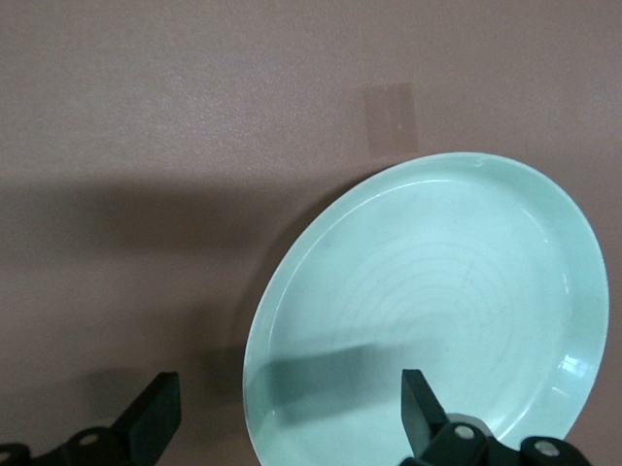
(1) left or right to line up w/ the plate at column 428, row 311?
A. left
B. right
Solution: B.
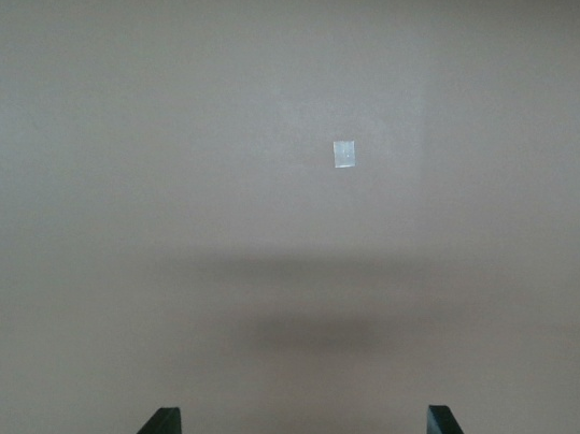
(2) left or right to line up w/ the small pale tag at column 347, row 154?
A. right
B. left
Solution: A.
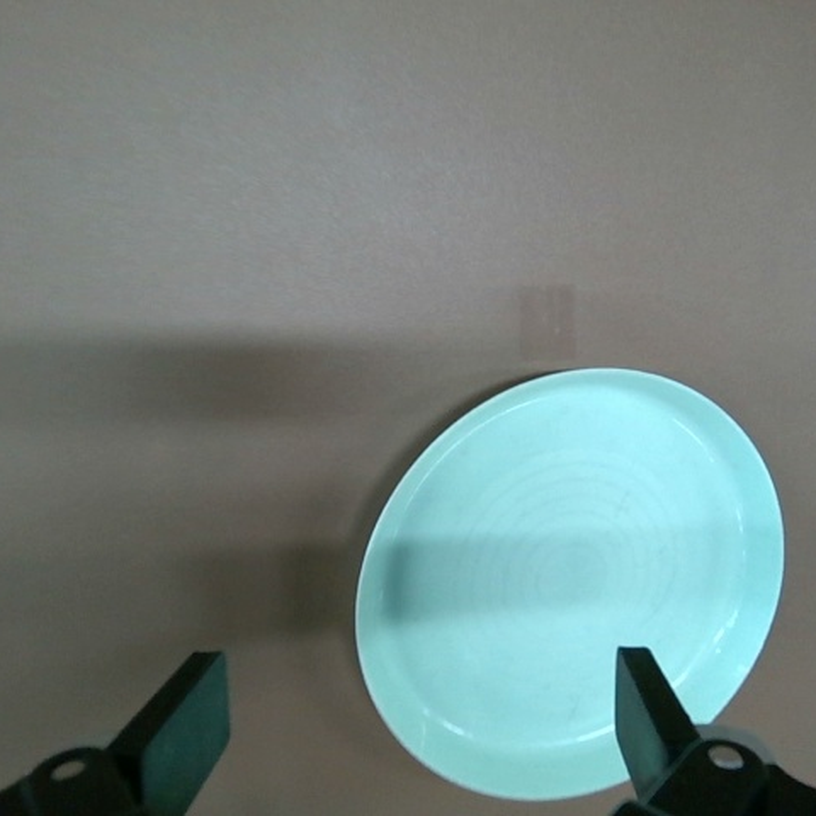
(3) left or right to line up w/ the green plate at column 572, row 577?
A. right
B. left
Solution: A.
